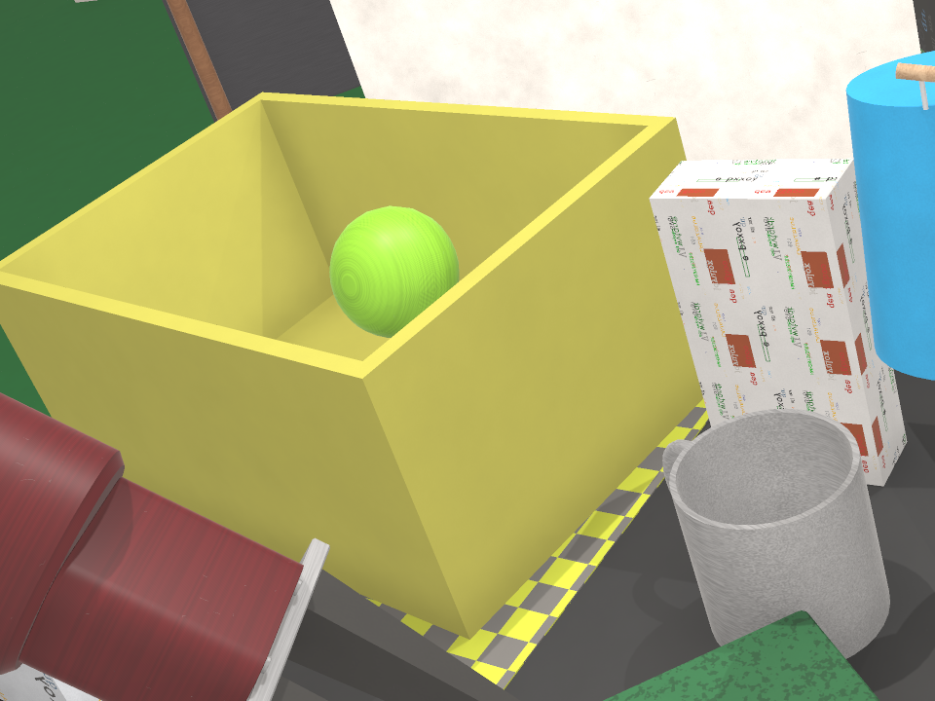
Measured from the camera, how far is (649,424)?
2.787 feet

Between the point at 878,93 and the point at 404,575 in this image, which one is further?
the point at 404,575

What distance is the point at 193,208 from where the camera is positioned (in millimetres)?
1042

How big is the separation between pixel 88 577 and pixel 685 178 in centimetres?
44.5

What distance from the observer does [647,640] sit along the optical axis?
728 mm

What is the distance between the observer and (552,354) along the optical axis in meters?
0.78

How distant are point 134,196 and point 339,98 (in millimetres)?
156

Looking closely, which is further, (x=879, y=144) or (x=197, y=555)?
(x=879, y=144)

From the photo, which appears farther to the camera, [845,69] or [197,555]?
[845,69]

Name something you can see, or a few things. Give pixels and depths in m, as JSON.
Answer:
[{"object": "box", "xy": [779, 295], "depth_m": 0.731}]

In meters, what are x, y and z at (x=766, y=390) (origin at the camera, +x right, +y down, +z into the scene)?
(0.158, 0.021, 0.773)

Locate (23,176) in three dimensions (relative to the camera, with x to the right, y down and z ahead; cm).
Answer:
(-133.3, -52.2, 438.7)

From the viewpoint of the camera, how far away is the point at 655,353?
2.766 feet

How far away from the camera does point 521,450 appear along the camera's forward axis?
772 millimetres

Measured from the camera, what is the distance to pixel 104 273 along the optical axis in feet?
3.28

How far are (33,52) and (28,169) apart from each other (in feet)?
4.54

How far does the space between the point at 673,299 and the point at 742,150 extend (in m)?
0.56

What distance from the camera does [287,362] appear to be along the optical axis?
723mm
